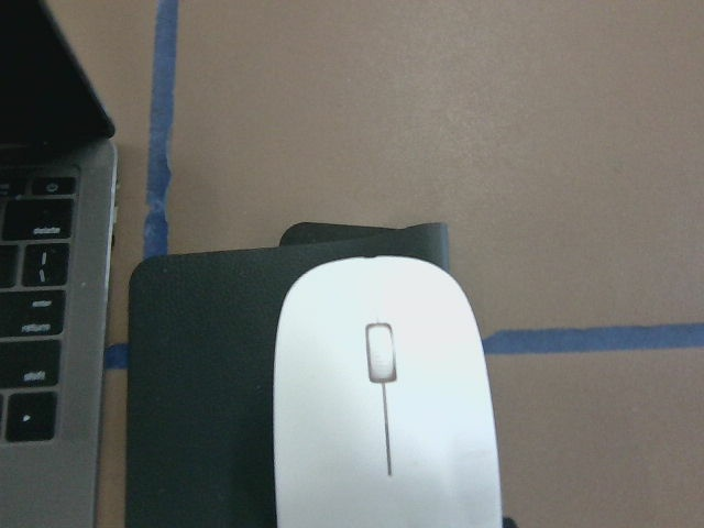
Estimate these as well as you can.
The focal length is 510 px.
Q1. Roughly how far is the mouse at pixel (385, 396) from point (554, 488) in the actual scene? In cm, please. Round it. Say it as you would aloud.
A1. ten centimetres

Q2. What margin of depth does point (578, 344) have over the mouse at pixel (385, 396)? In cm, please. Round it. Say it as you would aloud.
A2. seven centimetres

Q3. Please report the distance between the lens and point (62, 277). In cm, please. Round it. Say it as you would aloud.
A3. twenty centimetres

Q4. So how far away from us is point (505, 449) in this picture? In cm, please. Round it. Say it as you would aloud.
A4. twenty centimetres

